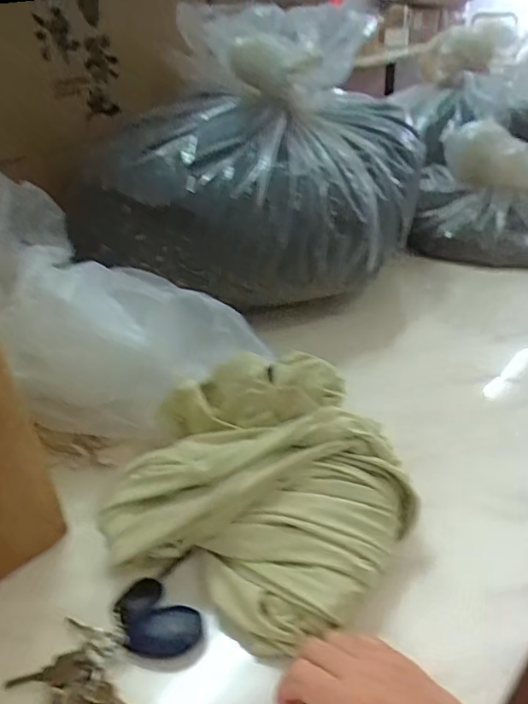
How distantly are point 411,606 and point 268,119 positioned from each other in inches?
23.84

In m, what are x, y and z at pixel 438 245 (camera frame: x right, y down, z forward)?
(0.293, -0.179, 0.944)

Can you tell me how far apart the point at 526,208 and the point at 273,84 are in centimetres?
47.6

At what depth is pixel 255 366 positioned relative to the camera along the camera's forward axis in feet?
1.68

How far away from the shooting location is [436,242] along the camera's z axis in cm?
94.8

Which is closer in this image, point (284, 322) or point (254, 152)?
point (254, 152)

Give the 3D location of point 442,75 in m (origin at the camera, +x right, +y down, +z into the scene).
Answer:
(0.374, -0.581, 1.189)

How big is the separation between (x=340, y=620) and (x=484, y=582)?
12.5 cm

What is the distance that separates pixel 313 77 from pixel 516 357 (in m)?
0.45

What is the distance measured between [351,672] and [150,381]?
0.31 meters

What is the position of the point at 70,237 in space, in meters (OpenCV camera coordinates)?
(-0.245, -0.145, 0.714)

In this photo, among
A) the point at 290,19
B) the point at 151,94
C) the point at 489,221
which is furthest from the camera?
the point at 151,94

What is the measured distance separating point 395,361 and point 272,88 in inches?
15.74

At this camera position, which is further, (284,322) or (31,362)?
(284,322)

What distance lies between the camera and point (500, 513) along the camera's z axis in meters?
0.49

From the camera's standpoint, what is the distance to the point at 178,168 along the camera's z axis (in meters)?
0.70

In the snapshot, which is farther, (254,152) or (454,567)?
(254,152)

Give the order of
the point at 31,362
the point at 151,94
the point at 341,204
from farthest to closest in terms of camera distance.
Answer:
1. the point at 151,94
2. the point at 341,204
3. the point at 31,362

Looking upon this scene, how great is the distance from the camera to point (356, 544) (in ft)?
1.34

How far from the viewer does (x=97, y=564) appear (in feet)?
1.50

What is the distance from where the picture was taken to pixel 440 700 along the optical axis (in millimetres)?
325

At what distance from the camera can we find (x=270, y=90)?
2.484 ft

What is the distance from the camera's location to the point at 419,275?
3.073 feet
